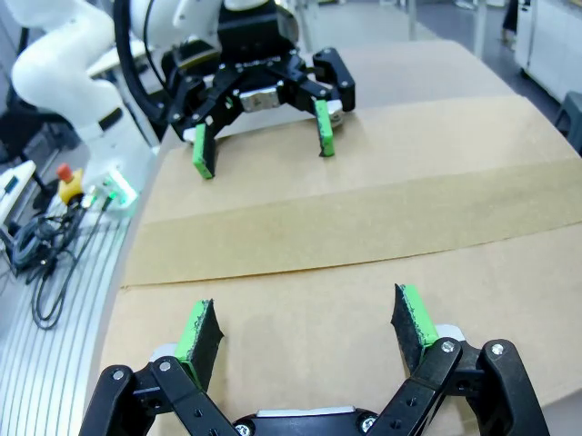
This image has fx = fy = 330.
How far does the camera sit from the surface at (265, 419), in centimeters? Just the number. 8.1
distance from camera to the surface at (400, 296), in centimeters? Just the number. 12.5
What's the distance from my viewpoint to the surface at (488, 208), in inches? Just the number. 6.6
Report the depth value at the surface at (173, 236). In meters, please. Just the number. 0.215
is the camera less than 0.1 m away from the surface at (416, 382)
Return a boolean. True
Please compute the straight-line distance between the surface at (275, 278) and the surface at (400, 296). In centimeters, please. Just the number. 6.6
